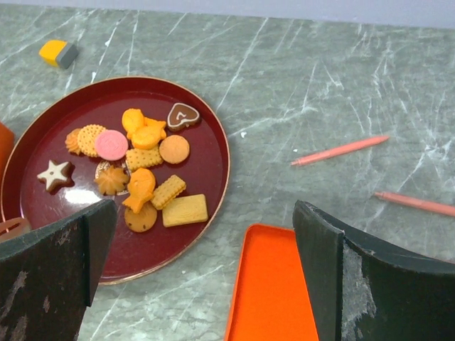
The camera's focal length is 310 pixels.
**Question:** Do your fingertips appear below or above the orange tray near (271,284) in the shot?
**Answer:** In the shot, the fingertips are above the orange tray near (271,284).

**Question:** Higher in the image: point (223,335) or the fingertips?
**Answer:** The fingertips are higher in the image.

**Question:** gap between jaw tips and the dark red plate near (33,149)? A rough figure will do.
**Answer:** The fingertips are 40 centimeters from the dark red plate.

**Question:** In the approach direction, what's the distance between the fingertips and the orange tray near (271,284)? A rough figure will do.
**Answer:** 4 centimeters ahead.

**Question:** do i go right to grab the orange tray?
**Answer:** yes

